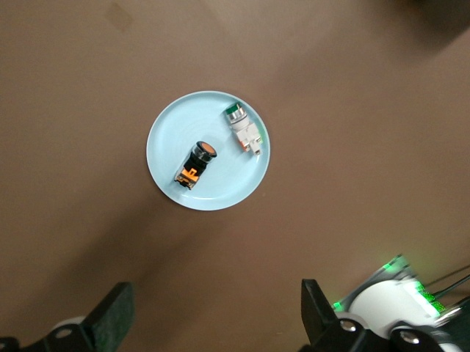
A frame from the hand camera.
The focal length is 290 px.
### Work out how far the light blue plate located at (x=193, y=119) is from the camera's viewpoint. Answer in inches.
16.5in.

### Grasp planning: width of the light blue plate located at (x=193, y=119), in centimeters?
18.3cm.

